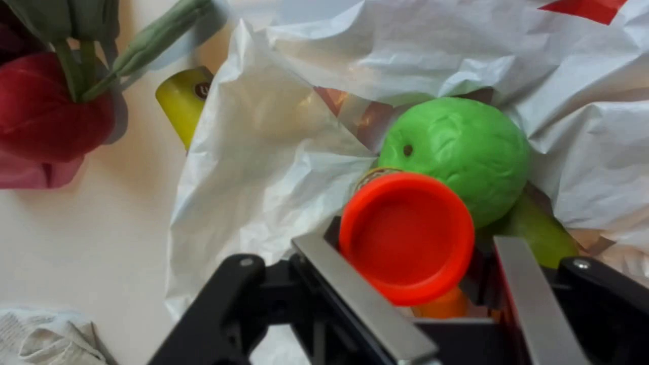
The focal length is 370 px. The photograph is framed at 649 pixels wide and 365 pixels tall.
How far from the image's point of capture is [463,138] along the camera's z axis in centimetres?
18.7

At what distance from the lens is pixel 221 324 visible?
8.7 cm

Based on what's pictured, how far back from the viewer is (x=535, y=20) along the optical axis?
20.2 centimetres

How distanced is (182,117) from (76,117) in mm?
79

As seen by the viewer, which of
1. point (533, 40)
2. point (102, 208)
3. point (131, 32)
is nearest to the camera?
point (533, 40)

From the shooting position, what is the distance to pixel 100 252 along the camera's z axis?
0.39 metres

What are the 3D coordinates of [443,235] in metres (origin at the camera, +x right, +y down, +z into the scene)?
(0.039, 0.017, 0.123)

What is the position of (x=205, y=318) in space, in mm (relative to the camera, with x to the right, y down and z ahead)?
(-29, 32, 89)

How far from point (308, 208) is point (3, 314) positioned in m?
0.48

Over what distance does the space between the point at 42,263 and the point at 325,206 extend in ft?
1.25

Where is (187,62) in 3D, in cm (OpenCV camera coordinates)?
(-10.5, -9.3, 28.3)

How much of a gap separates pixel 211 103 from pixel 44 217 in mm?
310

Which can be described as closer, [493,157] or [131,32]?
[493,157]

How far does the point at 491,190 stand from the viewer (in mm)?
187

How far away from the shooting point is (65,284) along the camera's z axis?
423mm

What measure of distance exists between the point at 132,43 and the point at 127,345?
0.35 metres

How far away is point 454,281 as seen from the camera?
122 mm

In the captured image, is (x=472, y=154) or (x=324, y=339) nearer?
(x=324, y=339)

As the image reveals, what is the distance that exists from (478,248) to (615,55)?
0.13 metres

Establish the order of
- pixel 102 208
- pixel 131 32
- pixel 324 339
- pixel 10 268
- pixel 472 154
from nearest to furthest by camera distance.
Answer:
1. pixel 324 339
2. pixel 472 154
3. pixel 131 32
4. pixel 102 208
5. pixel 10 268

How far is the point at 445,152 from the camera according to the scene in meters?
0.19

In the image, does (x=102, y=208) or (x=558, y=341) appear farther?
(x=102, y=208)

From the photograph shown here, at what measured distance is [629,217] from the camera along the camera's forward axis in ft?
0.64
